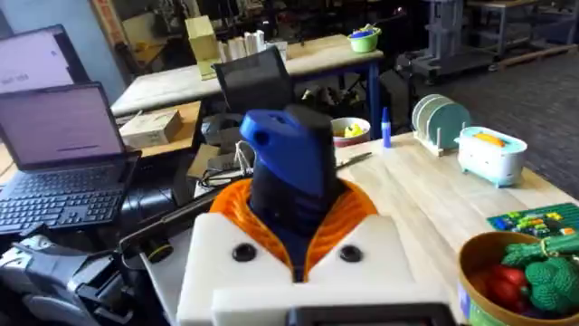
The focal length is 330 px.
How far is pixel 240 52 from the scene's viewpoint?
96.92 inches

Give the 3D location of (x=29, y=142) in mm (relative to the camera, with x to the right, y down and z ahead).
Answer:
(-842, -51, 1054)

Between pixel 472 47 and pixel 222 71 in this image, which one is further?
pixel 472 47

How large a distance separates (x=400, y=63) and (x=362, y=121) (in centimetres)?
307.9

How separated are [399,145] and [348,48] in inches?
71.73

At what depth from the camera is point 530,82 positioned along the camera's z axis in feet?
10.636

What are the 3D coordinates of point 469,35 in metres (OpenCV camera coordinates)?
(2.262, -1.572, 4.224)

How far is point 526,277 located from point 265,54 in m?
1.935

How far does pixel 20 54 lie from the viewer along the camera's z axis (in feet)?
4.864

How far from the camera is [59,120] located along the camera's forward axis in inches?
40.53

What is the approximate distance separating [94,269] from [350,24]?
13.822 feet

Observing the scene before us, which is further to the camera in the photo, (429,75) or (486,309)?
(429,75)

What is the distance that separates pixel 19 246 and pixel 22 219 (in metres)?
0.552

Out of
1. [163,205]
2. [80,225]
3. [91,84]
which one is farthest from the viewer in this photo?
[163,205]

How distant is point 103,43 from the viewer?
8.766 ft

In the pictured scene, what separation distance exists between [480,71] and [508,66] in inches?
13.35

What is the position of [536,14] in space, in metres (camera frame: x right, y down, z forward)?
(3.000, -1.780, 4.062)

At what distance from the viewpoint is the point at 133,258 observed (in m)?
0.286

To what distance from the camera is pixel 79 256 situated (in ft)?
1.368

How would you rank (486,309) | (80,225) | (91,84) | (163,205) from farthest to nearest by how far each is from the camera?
1. (163,205)
2. (91,84)
3. (80,225)
4. (486,309)

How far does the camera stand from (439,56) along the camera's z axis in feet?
12.624

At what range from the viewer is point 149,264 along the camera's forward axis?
27.5cm

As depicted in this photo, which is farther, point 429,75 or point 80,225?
point 429,75
